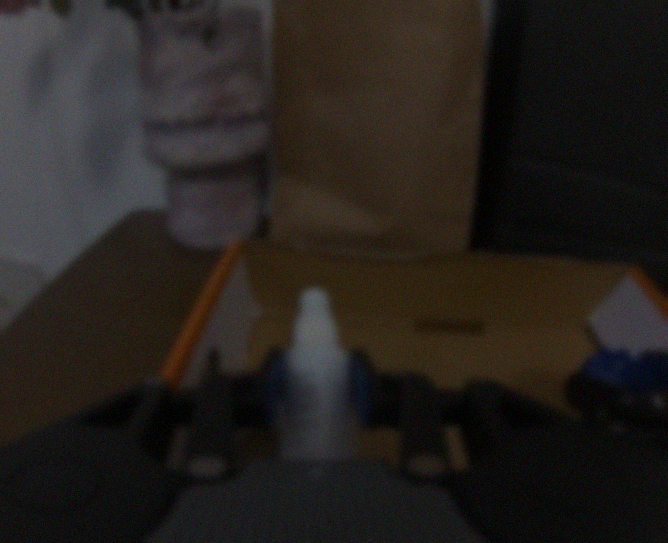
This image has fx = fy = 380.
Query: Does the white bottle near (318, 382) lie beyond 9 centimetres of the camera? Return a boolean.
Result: True
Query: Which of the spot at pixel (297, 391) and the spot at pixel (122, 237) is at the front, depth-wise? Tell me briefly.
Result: That would be the spot at pixel (297, 391).
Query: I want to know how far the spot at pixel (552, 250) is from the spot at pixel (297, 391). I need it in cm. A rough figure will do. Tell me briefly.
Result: I get 29 centimetres.
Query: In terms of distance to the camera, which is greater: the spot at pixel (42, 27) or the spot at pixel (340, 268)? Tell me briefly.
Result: the spot at pixel (42, 27)
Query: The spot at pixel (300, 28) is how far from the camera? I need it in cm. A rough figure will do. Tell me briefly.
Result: Its depth is about 30 centimetres.
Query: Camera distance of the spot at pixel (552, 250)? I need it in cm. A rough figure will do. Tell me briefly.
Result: 31 centimetres or so.
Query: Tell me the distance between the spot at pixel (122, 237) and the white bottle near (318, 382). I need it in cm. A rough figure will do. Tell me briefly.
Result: They're about 37 centimetres apart.
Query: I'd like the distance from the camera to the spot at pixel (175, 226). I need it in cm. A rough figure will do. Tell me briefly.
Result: 37 centimetres.
